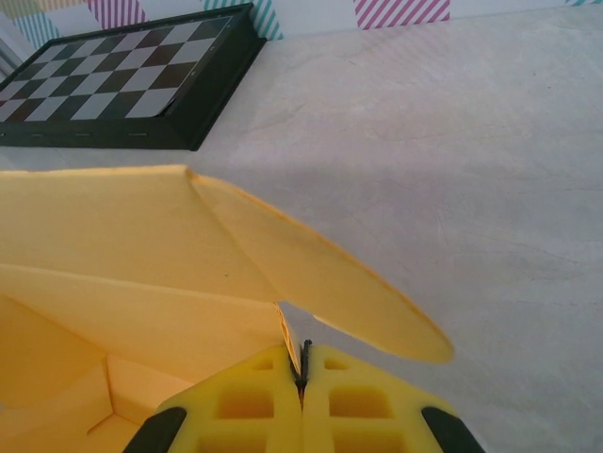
closer to camera: the spot at column 505, row 181 or the spot at column 572, row 330?
The spot at column 572, row 330.
what depth is the spot at column 558, row 376 at
Answer in mm. Roughly is fine. Write numbers in words.
One hundred sixty-one millimetres.
Give me the difference in range between the spot at column 39, row 62 and the spot at column 218, row 379, the first being farther. Answer in mm. Roughly is fine. Write numbers in words.
Four hundred thirty-two millimetres.
How long would a straight line from the spot at column 218, row 379 to the spot at column 39, row 62 be? Answer in mm. Roughly is fine. Write numbers in words.
Six hundred seven millimetres.
Pick the nearer of the spot at column 454, row 296 and the spot at column 269, row 235.
The spot at column 269, row 235.
